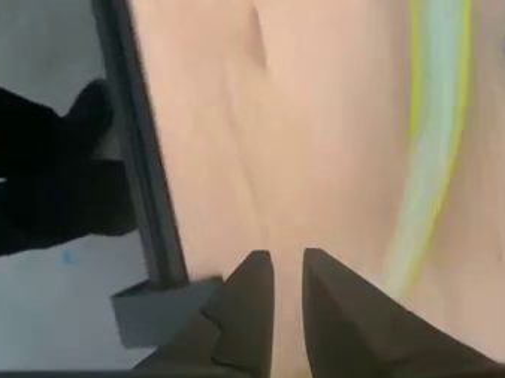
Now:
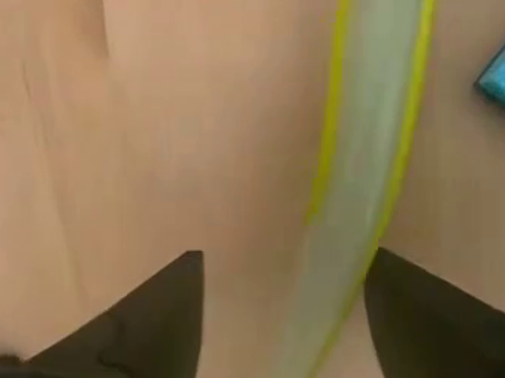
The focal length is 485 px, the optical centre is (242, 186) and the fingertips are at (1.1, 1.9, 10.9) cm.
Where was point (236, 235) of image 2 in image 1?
[357, 177]
